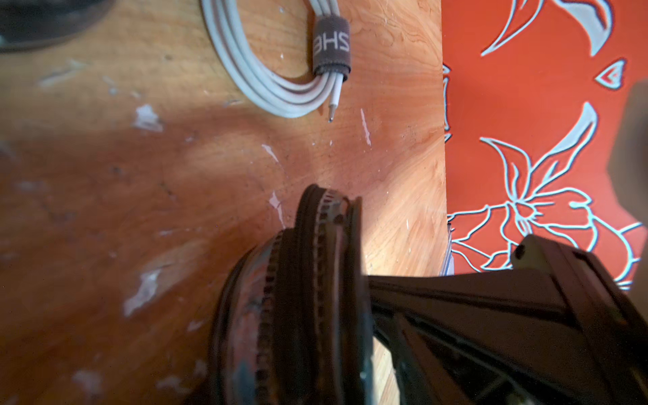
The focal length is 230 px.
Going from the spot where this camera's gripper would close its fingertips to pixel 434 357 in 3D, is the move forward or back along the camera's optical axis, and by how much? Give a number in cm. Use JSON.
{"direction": "back", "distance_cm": 2.0}

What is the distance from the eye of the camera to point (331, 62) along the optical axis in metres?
0.11

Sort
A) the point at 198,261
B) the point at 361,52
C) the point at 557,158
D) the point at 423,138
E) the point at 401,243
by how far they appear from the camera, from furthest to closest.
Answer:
1. the point at 557,158
2. the point at 423,138
3. the point at 401,243
4. the point at 361,52
5. the point at 198,261

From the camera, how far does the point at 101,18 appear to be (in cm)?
5.1

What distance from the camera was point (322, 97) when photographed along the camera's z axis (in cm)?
11.0

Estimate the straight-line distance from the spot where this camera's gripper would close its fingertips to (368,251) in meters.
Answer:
0.08

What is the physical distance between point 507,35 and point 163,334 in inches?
25.56

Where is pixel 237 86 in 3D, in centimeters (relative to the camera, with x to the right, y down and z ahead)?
(-3.1, -3.5, 7.8)

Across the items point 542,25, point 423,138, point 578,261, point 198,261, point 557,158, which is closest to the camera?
point 198,261

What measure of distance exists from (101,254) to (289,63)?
88 millimetres

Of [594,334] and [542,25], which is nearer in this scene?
[594,334]

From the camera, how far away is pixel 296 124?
102 mm

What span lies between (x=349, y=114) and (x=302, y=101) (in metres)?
0.05

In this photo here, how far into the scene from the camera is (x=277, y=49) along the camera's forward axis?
0.09 m

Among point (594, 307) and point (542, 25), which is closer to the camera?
point (594, 307)

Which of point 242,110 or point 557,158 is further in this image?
point 557,158

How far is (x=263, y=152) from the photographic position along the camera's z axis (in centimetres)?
8.8

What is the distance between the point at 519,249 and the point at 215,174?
0.15 metres

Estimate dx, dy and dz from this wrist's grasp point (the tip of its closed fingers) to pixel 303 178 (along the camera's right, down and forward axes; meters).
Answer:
(-0.012, -0.058, 0.012)

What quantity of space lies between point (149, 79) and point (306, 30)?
0.245ft

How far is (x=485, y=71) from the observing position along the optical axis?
484mm

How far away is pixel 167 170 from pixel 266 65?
52mm

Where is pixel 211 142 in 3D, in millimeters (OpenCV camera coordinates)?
(-37, -16, 71)

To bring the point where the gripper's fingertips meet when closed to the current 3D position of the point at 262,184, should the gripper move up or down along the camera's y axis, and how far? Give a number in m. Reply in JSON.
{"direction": "up", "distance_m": 0.055}

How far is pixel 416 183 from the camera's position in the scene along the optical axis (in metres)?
0.28

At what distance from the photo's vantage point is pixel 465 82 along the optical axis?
1.671 ft

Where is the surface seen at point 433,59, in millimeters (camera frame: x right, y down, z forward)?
(155, -187, 333)
